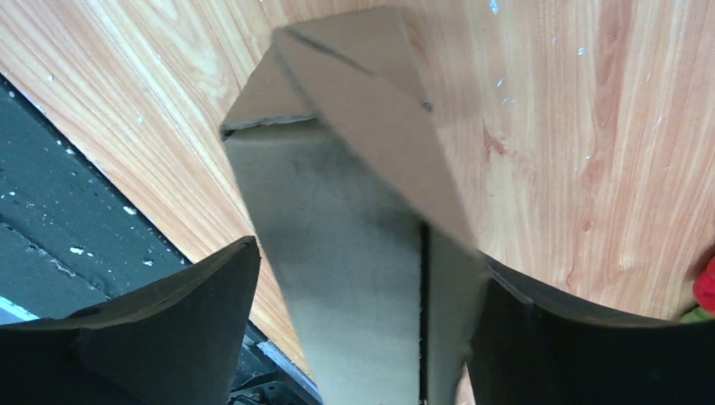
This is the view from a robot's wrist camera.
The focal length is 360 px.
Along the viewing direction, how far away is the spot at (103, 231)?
0.213 m.
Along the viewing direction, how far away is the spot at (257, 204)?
0.098 m.
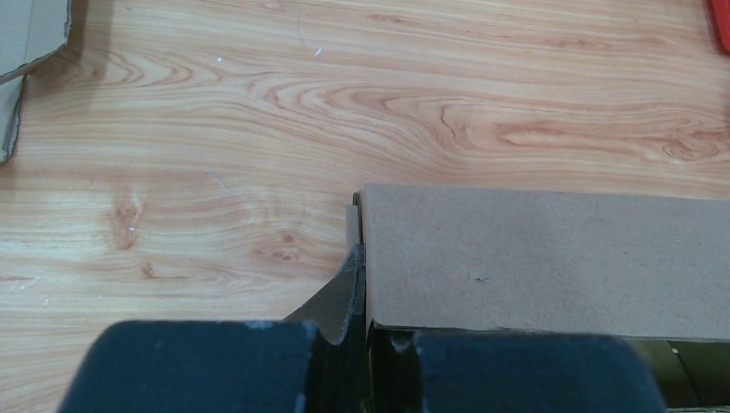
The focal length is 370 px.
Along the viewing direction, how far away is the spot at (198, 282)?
0.206 m.
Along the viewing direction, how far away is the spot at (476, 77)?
0.263 m.
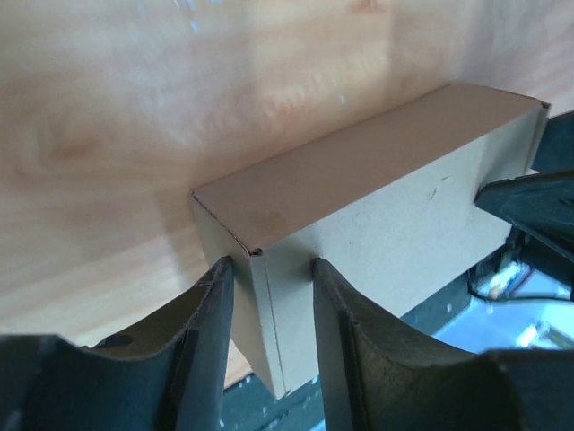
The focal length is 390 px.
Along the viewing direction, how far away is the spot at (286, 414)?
0.294 m.
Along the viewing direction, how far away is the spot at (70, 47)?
0.112 m.
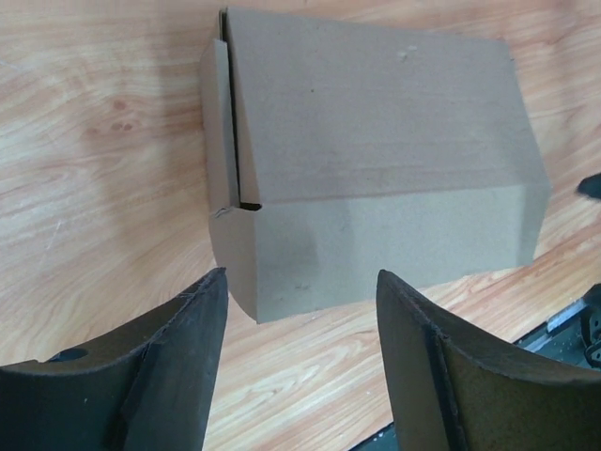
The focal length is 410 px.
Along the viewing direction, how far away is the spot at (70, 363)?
0.065 m.
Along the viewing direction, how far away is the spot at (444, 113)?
0.208 m.
